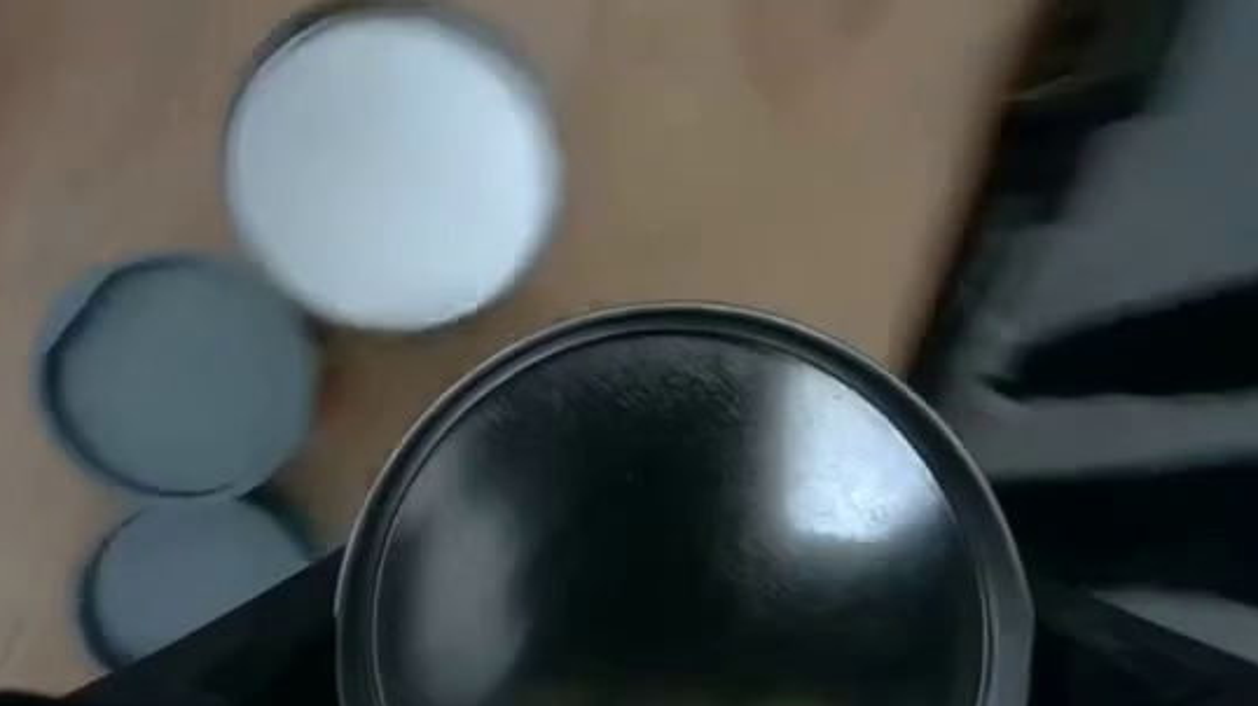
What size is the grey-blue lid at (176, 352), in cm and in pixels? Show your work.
Real size ≈ 6.1 cm
Opposite edges: (176, 253), (176, 499)
Size in the image = 499 - 253 = 246 px
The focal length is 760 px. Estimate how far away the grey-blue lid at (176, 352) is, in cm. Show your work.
Depth = focal length × real size / size in the image = 760 × 6.1 / 246 = 18.8 cm
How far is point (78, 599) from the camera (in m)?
0.206
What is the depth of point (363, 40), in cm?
14.6
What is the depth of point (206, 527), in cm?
21.5
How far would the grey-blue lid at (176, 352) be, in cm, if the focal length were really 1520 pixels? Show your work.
Depth = focal length × real size / size in the image = 1520 × 6.1 / 246 = 37.7 cm
